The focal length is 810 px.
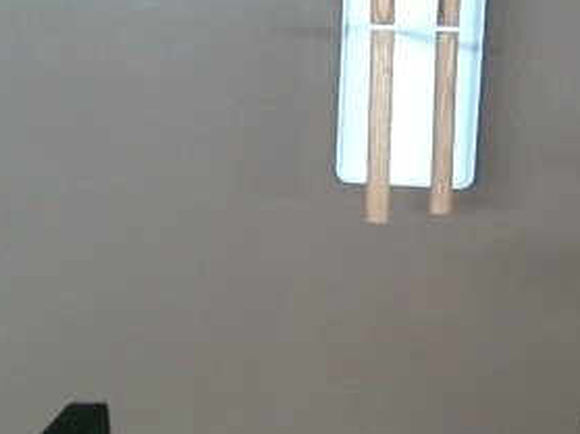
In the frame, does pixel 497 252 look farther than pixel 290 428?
No

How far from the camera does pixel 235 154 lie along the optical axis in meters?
0.640

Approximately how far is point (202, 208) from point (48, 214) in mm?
126

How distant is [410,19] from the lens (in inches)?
22.94

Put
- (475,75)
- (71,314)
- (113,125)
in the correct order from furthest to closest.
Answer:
1. (71,314)
2. (113,125)
3. (475,75)

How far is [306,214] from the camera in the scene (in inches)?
25.25

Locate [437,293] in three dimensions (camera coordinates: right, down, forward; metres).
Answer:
(0.118, 0.061, 0.638)

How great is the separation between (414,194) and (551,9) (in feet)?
0.575

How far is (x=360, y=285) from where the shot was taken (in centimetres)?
64.7

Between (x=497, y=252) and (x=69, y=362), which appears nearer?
(x=497, y=252)

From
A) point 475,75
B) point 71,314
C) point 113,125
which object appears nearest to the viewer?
point 475,75

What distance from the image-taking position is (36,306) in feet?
2.290

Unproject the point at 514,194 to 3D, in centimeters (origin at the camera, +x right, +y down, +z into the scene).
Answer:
(17.4, -1.7, 60.9)

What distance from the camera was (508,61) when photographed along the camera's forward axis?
58.7 centimetres

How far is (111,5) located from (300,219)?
8.65 inches

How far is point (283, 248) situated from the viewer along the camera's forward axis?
651mm

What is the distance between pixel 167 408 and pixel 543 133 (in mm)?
380

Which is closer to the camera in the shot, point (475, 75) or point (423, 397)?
point (475, 75)

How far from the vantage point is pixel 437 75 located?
1.660 feet

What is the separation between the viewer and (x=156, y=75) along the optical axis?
2.088 ft

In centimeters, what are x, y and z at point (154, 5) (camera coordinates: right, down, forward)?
(-10.2, -16.3, 62.4)

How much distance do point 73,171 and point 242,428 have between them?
0.823 ft

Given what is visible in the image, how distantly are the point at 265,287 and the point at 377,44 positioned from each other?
255 millimetres
